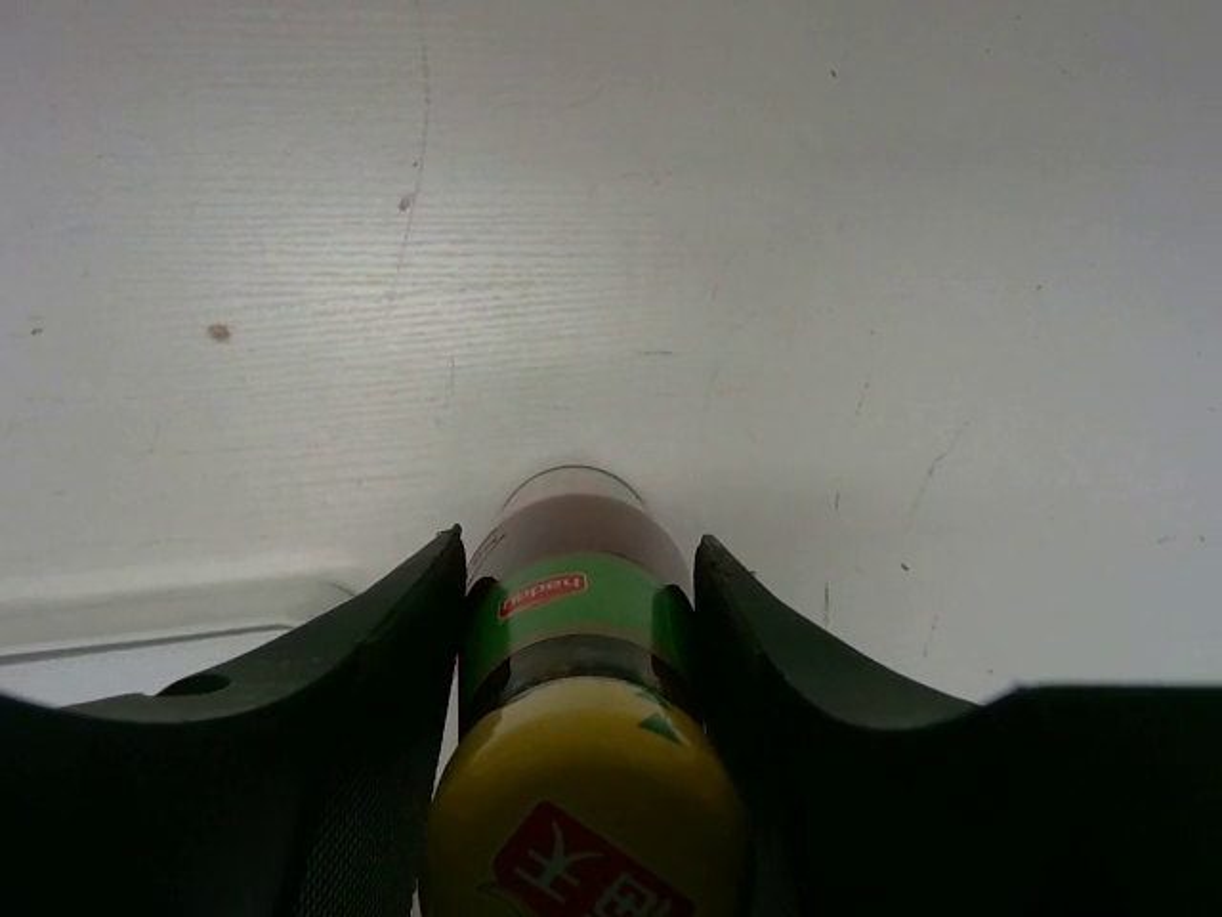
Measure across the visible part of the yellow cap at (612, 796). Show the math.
Actual size ≈ 3.1 cm
Opposite edges: (436, 796), (736, 796)
Size in pixels = 736 - 436 = 300 px
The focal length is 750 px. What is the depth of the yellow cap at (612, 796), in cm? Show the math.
Distance = focal length * actual size / size in pixels = 750 * 3.1 / 300 = 7.8 cm
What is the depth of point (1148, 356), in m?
0.283
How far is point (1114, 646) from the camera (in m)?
0.290
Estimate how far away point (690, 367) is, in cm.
26.2
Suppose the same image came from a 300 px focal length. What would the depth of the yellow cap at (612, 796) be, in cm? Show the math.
Distance = focal length * actual size / size in pixels = 300 * 3.1 / 300 = 3.1 cm
